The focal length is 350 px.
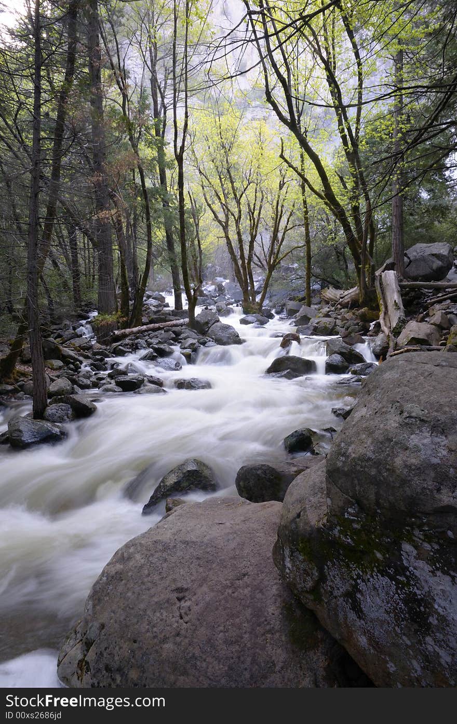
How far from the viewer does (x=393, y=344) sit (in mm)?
8508

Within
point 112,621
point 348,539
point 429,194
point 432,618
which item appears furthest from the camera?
point 429,194

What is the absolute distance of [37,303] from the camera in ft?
18.1

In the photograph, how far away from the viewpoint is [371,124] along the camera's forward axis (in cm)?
974

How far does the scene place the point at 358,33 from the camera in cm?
1080

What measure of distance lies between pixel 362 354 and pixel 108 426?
6792 millimetres

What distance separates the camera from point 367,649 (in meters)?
1.46

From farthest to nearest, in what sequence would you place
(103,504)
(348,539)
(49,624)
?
(103,504)
(49,624)
(348,539)

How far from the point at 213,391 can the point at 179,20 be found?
39.8 ft

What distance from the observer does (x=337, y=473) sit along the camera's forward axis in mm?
1608

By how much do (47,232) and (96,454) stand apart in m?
5.02

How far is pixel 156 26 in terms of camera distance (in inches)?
473

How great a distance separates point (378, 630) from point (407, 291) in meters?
11.5

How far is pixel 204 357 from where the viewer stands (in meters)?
11.4

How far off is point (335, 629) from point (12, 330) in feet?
31.6

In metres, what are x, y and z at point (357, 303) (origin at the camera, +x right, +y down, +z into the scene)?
(4.92, -2.24, 13.53)

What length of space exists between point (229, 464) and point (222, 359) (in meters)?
6.39

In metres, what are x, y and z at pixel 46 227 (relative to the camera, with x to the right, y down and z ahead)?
(-3.91, -2.90, 7.63)

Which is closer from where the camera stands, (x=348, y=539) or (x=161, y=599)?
(x=348, y=539)

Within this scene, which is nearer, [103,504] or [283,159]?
[103,504]

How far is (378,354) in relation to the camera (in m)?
9.17

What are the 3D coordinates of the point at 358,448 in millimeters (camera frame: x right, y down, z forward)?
(578, 387, 1581)
